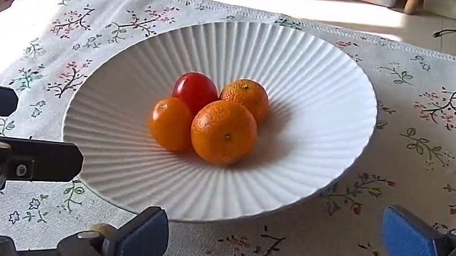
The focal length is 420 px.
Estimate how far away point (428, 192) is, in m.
0.26
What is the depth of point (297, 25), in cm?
41.5
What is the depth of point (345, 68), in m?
0.30
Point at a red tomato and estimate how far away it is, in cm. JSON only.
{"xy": [195, 90], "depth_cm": 28.3}
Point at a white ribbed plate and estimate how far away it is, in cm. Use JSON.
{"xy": [320, 125], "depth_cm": 27.3}
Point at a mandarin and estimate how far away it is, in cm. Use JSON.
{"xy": [223, 128], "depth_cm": 24.9}
